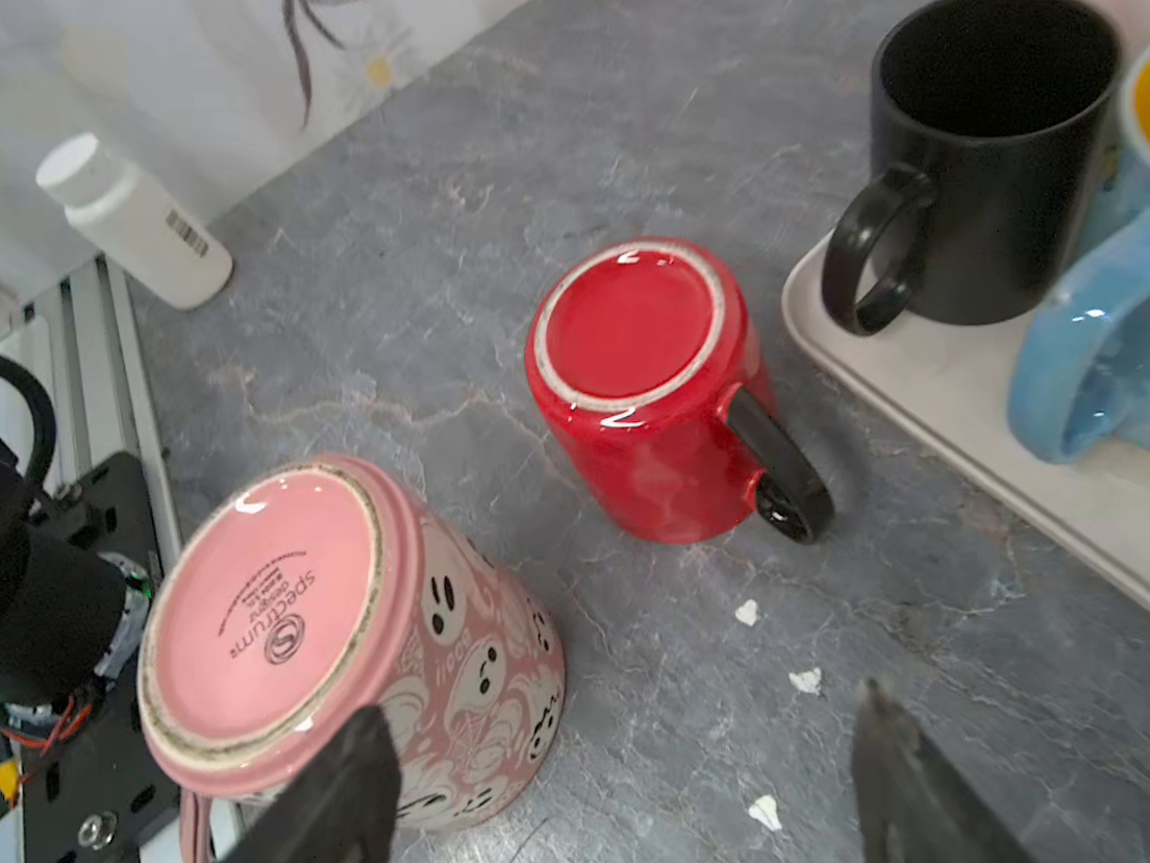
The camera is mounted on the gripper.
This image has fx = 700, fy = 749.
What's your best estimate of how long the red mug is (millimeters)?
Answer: 114 millimeters
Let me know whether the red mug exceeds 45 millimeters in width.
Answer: Yes
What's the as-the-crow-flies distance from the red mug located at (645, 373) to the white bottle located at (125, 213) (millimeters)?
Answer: 369 millimeters
